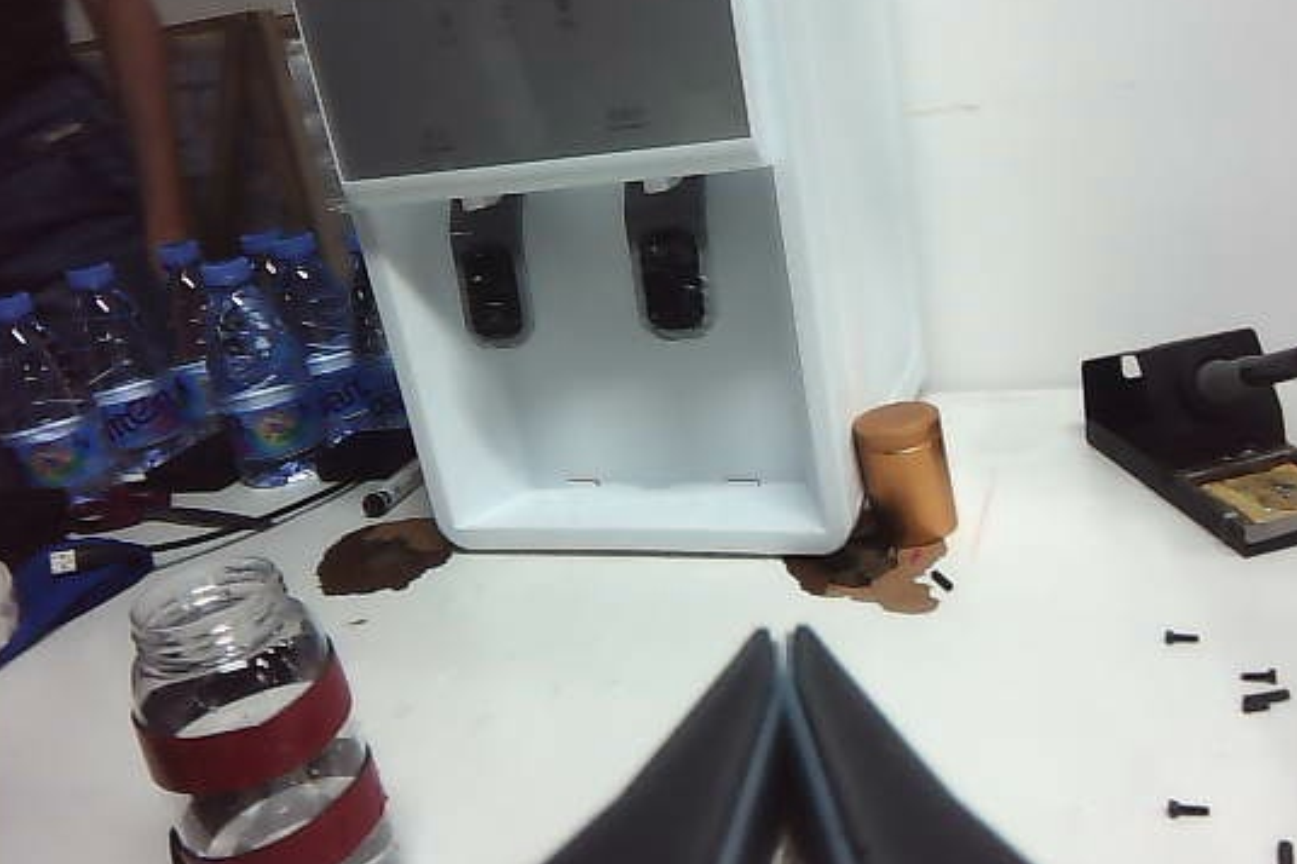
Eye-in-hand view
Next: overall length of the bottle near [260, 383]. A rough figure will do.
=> 0.16 meters
